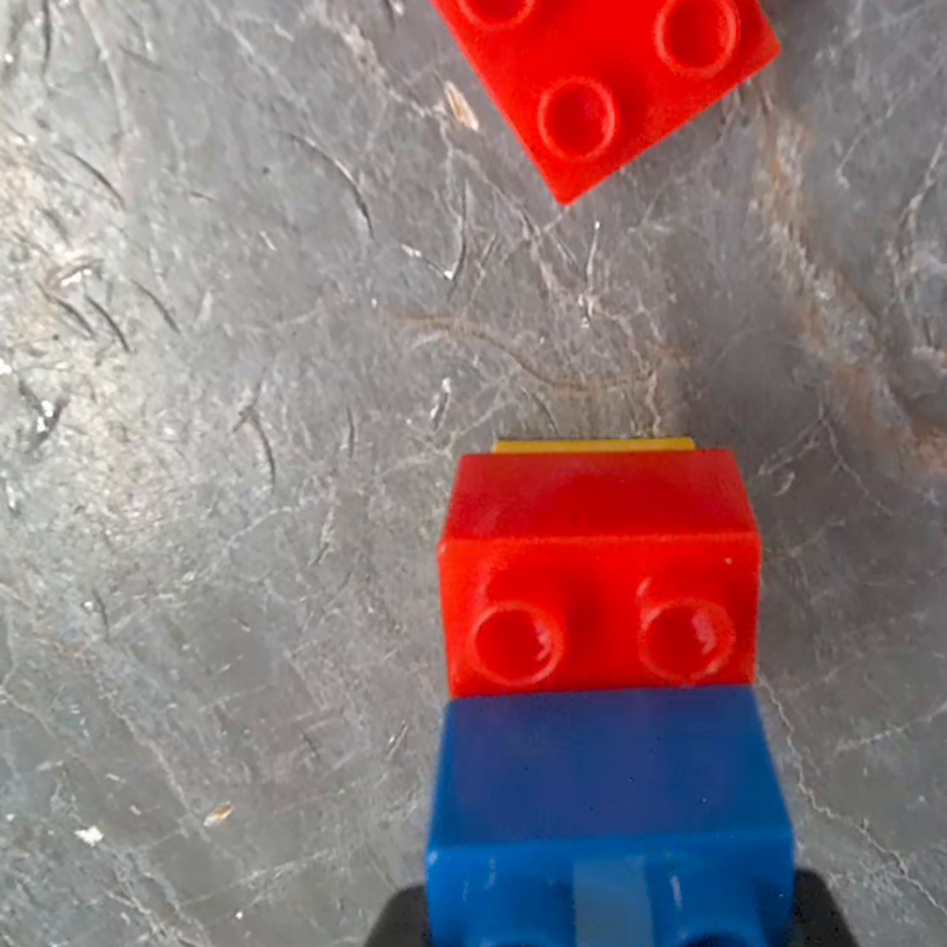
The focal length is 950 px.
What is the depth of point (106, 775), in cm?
17.5
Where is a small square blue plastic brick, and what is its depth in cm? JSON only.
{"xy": [609, 840], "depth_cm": 8.1}
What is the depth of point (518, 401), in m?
0.15
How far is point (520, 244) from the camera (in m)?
0.14
